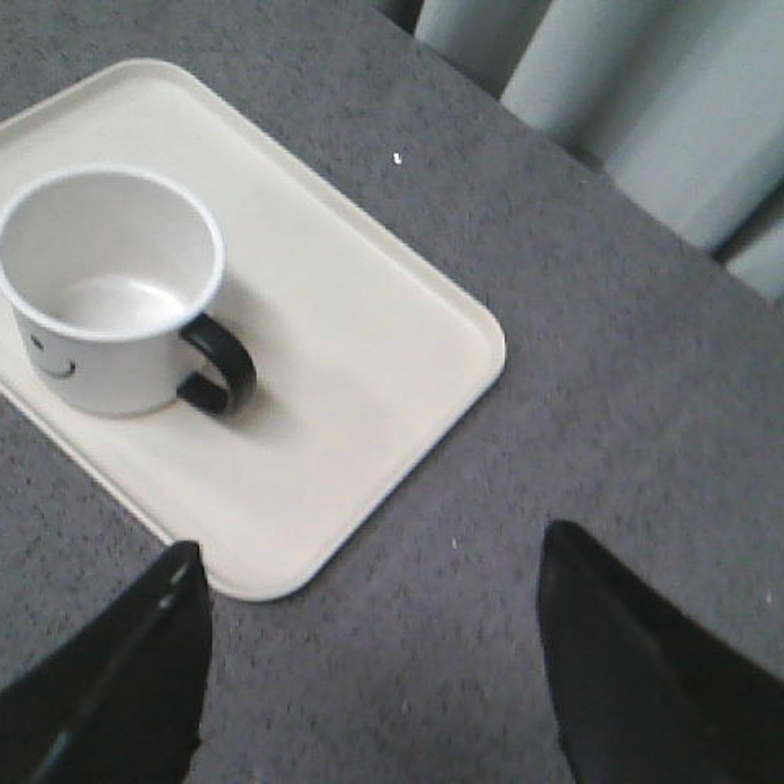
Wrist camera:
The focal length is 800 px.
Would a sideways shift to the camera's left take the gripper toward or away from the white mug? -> toward
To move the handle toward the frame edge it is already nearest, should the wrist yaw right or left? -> right
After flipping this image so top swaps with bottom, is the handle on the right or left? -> left
